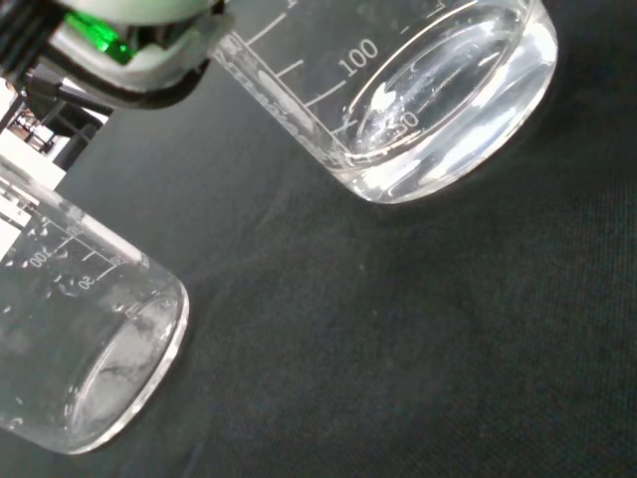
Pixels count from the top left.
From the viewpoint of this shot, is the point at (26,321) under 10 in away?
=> yes
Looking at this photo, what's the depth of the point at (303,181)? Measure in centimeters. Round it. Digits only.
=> 20
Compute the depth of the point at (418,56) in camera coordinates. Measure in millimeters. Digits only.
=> 121
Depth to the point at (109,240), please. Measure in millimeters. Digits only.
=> 180
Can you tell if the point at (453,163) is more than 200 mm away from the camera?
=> no
